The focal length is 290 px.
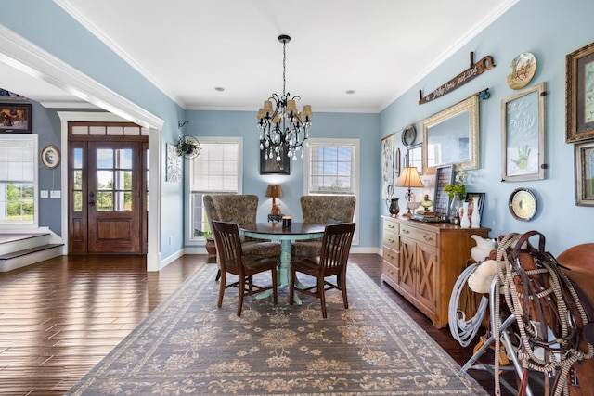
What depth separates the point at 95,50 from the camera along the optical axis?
291 centimetres

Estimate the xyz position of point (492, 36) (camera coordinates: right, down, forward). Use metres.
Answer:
(1.74, -1.44, 2.62)

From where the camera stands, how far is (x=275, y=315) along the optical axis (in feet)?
9.05

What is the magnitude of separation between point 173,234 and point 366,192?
11.6 feet

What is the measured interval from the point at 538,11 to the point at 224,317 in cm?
351

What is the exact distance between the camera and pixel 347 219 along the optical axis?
393 centimetres

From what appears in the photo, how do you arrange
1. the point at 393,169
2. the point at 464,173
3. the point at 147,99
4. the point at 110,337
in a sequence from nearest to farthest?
the point at 110,337
the point at 464,173
the point at 147,99
the point at 393,169

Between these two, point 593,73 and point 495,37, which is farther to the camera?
point 495,37

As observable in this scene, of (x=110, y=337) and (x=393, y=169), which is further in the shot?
(x=393, y=169)

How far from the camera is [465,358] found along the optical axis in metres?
2.10

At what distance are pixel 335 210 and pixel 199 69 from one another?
103 inches

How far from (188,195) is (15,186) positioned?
3.02 m

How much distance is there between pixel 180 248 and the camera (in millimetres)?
5332

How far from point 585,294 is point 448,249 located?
1.28 metres

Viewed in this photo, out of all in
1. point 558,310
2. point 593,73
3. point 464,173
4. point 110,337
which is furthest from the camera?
point 464,173

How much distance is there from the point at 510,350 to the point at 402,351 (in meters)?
0.82

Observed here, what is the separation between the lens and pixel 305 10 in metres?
2.60

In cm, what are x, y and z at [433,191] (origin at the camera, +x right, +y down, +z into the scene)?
(168, -8, 361)

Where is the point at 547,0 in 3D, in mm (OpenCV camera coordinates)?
(1752, -1384, 2057)

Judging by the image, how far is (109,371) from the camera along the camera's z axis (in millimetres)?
1912

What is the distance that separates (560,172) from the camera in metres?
1.97

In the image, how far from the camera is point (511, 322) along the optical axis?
1460 mm

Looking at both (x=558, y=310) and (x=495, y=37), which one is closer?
(x=558, y=310)
